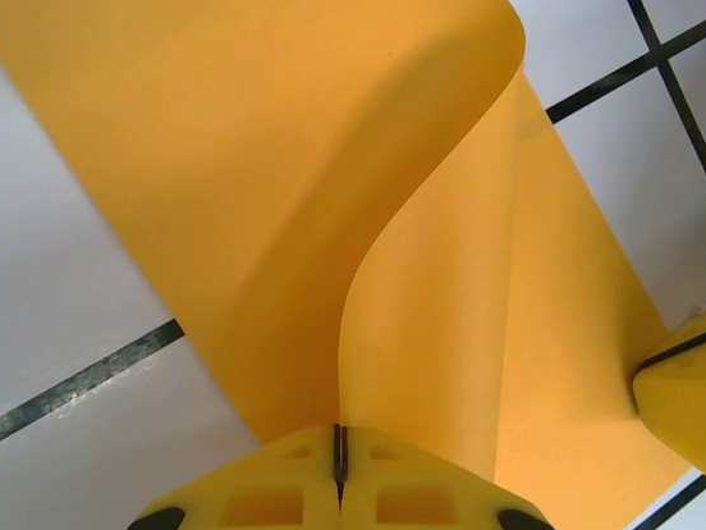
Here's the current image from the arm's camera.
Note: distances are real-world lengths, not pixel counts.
Prompt: distance from the spot at (x=466, y=464) to the spot at (x=681, y=389)? Write numbers in words.
Response: Two inches

Prompt: Is the spot at (x=438, y=292) less than 2.9 inches away from where the picture was taken?
Response: Nope

Prompt: What is the depth value of the spot at (x=435, y=236)? Write numbers in words.
Response: Four inches

